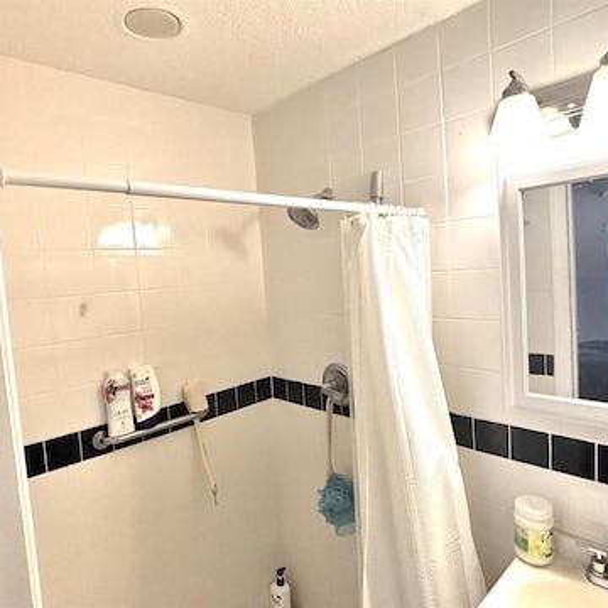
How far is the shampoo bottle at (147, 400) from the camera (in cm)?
146.0
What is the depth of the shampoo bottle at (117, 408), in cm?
140.8
